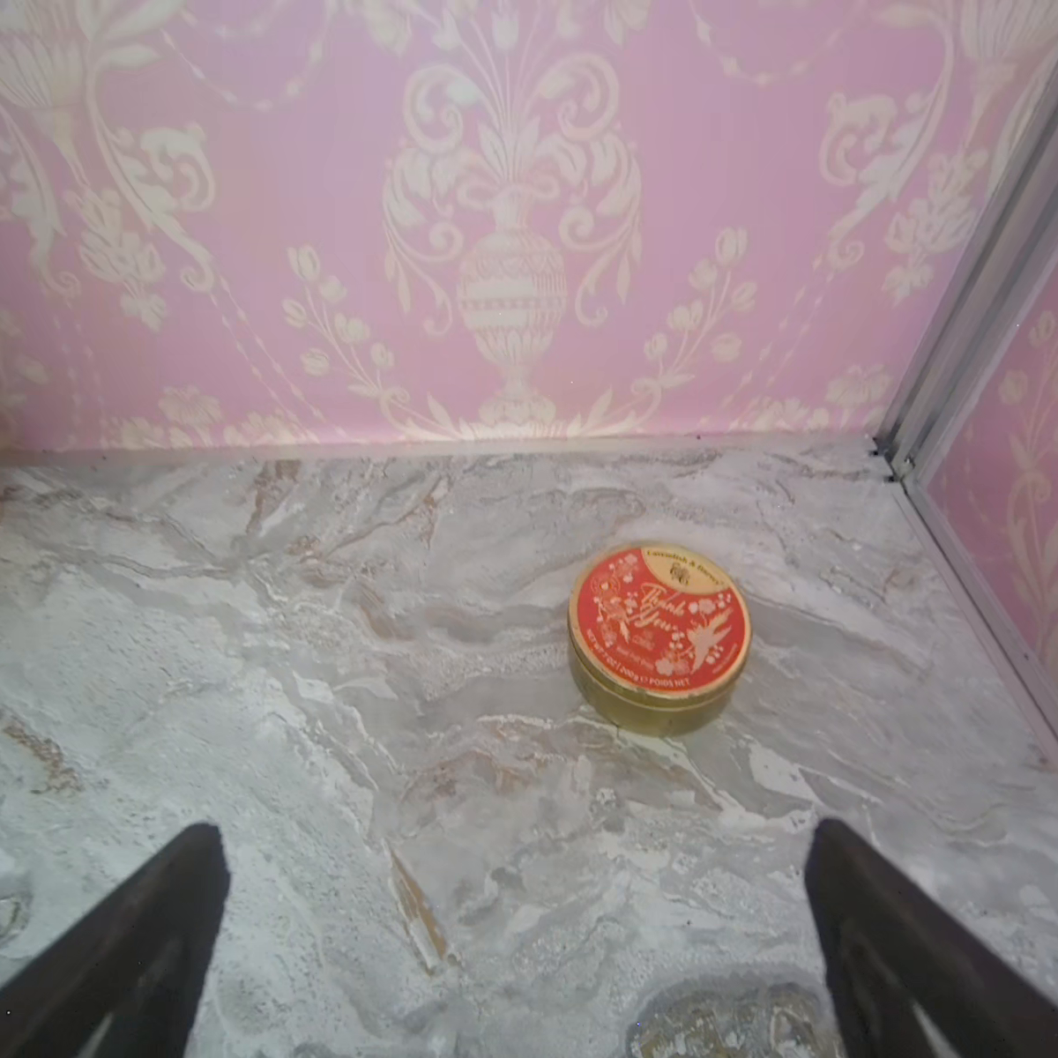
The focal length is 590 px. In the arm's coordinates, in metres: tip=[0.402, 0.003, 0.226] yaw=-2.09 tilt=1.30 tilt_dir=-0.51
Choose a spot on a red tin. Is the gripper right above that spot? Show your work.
Red tin: at (661, 630)
Where the gripper would land: below the picture
Error right in the picture ≈ 0.077 m
Error up in the picture ≈ 0.162 m
Picture right, in the arm's axes = (cos(yaw), sin(yaw)) = (cos(-2.09), sin(-2.09)) = (-0.496, -0.868)
Picture up, in the arm's axes = (-sin(yaw), cos(yaw)) = (0.868, -0.496)
Move = error right × picture right + error up × picture up = 0.077 × (-0.496, -0.868) + 0.162 × (0.868, -0.496) = (0.102, -0.147) m
New position = tip + move = (0.402, 0.003) + (0.102, -0.147) = (0.504, -0.144) m
Distance to move = √(0.102² + (-0.147)²) = 0.179 m
Lined up (within 0.02 m)? 0.179 ≥ 0.02, so no
